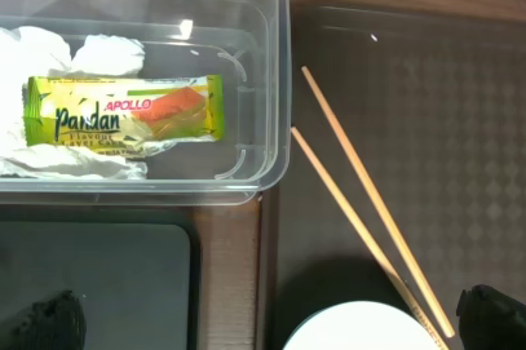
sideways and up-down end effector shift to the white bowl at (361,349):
6.8 cm right, then 18.3 cm down
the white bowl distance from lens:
30.3 cm
